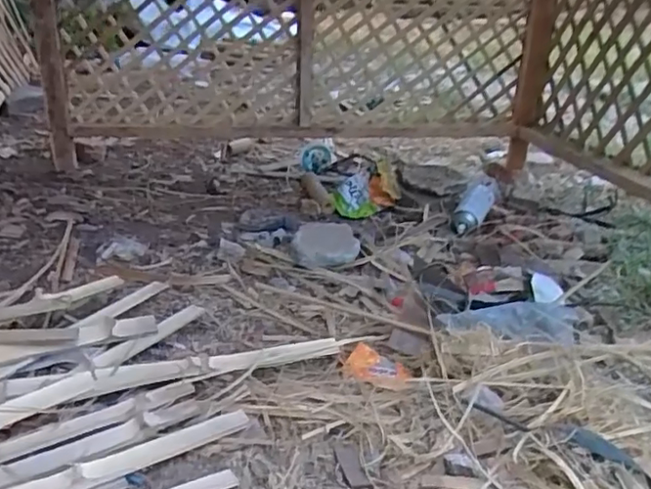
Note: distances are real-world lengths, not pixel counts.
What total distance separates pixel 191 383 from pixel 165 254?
448 mm

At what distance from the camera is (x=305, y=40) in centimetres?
147.5

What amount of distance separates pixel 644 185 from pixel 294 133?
852 millimetres

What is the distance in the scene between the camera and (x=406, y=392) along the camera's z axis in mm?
743

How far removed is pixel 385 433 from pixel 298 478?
11.3 cm

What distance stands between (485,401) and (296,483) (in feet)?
0.782

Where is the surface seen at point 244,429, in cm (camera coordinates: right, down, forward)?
(-9.2, 21.2, 68.0)

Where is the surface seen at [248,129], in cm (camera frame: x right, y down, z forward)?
(-19.5, -29.2, 151.2)

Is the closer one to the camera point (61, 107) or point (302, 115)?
point (61, 107)

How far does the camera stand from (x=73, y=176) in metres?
1.367

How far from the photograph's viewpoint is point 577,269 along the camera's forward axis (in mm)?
1151

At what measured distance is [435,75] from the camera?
5.368 ft

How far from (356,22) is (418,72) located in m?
0.219

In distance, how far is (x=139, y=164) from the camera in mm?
1549

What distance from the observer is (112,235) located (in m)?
1.142

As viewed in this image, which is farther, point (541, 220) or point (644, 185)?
point (541, 220)

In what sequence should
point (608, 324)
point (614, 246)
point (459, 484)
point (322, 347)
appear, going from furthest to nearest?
point (614, 246), point (608, 324), point (322, 347), point (459, 484)

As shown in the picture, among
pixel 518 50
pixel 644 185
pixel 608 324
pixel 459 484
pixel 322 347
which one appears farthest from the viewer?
pixel 518 50

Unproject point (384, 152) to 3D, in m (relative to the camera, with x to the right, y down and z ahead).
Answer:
(0.190, -0.297, 1.912)

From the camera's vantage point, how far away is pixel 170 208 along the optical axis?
4.187ft

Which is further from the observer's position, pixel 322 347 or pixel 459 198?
pixel 459 198

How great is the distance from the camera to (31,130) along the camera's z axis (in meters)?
1.656

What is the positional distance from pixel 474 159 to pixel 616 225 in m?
0.531
